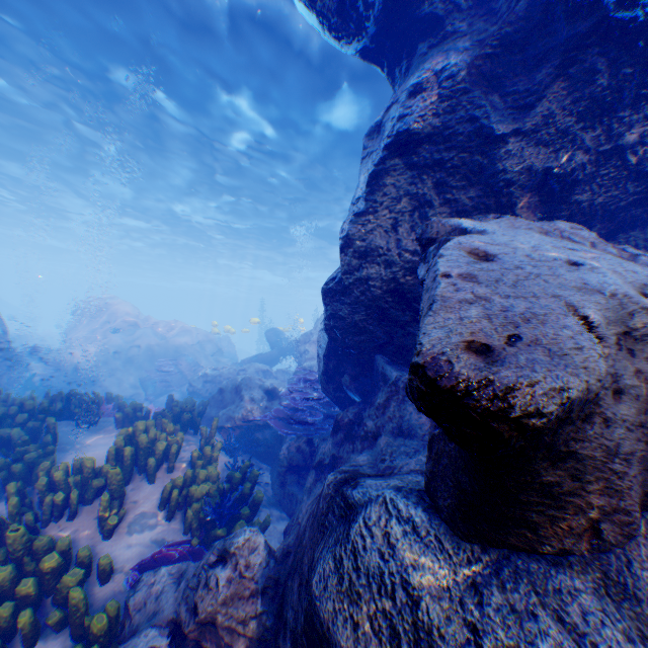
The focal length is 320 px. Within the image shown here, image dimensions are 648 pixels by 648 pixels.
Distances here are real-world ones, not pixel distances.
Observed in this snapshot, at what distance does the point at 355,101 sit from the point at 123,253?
135 ft

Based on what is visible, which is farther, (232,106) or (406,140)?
(232,106)

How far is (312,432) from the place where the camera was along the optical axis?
6797 millimetres

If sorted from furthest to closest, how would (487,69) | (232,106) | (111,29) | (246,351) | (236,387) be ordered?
(246,351) → (232,106) → (111,29) → (236,387) → (487,69)

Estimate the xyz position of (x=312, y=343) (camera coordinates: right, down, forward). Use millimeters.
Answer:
(-479, 813, 13336)

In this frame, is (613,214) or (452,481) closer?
(452,481)

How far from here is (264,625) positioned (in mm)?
2699

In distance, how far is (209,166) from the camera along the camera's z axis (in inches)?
688

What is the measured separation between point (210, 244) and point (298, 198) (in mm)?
16668

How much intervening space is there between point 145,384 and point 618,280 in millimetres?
17760

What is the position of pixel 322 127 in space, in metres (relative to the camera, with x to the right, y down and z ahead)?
(-0.06, -8.11, 13.34)

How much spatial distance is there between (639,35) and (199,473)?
7.20 metres

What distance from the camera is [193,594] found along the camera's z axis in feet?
9.68

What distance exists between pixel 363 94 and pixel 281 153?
5.39 meters

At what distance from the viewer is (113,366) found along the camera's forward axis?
16406mm

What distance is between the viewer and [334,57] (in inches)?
393

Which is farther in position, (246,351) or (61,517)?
(246,351)

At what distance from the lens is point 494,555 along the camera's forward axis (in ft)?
5.30

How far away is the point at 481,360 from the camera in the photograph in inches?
45.8

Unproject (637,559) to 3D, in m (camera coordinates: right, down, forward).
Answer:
(1.59, 1.19, 1.64)

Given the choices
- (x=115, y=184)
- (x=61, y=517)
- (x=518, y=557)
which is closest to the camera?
(x=518, y=557)

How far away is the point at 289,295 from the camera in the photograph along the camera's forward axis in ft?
227

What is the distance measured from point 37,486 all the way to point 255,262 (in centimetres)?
3754
